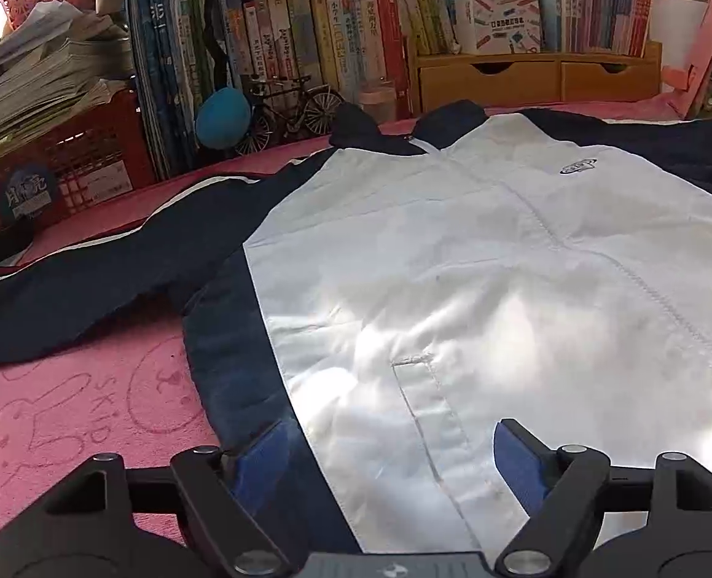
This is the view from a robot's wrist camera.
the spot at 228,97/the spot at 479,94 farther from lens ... spot at 479,94
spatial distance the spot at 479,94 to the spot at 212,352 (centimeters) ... 56.0
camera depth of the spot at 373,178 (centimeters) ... 41.5
